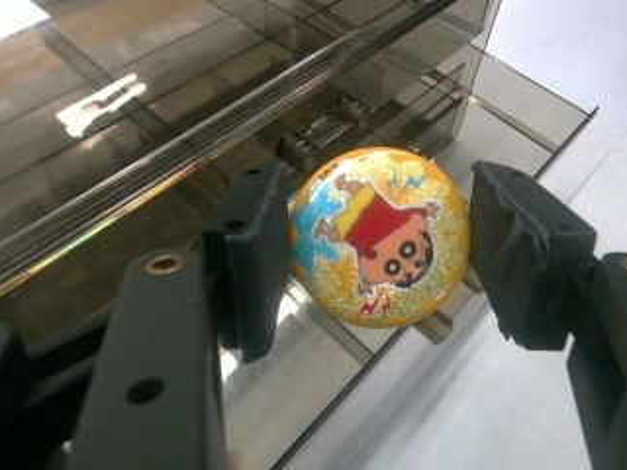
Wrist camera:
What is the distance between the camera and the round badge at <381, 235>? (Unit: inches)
Looks like 3.9 in.

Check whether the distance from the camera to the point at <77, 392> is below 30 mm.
no

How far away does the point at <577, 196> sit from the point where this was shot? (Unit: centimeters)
I'd say 22.7 cm.

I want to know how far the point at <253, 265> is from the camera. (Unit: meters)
0.081 m.

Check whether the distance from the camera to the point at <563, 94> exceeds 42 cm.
no

